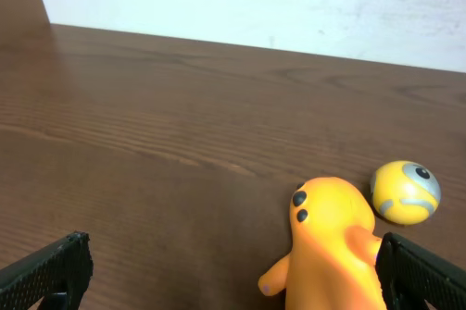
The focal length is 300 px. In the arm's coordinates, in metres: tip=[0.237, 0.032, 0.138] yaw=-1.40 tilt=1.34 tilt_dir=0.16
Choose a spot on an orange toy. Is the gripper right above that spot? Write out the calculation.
Orange toy: pixel (325, 273)
Where the gripper would land: below the picture
Offset right in the picture ≈ 0.065 m
Offset up in the picture ≈ 0.042 m
Picture right, in the arm's axes = (cos(yaw), sin(yaw)) = (cos(-1.40), sin(-1.40)) = (0.170, -0.985)
Picture up, in the arm's axes = (-sin(yaw), cos(yaw)) = (0.985, 0.170)
Move = offset right × picture right + offset up × picture up = 0.065 × (0.170, -0.985) + 0.042 × (0.985, 0.170) = (0.052, -0.057) m
Goal = tip + move = (0.237, 0.032) + (0.052, -0.057) = (0.289, -0.025) m
Length of the move = √(0.052² + (-0.057)²) = 0.077 m
Lined up (within 0.02 m)? 0.077 ≥ 0.02, so no
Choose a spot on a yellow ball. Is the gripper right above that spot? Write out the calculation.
Yellow ball: pixel (404, 183)
Where the gripper would land: below the picture
Offset right in the picture ≈ 0.152 m
Offset up in the picture ≈ 0.125 m
Picture right, in the arm's axes = (cos(yaw), sin(yaw)) = (cos(-1.40), sin(-1.40)) = (0.170, -0.985)
Picture up, in the arm's axes = (-sin(yaw), cos(yaw)) = (0.985, 0.170)
Move = offset right × picture right + offset up × picture up = 0.152 × (0.170, -0.985) + 0.125 × (0.985, 0.170) = (0.149, -0.128) m
Goal = tip + move = (0.237, 0.032) + (0.149, -0.128) = (0.386, -0.096) m
Length of the move = √(0.149² + (-0.128)²) = 0.196 m
Lined up (within 0.02 m)? 0.196 ≥ 0.02, so no
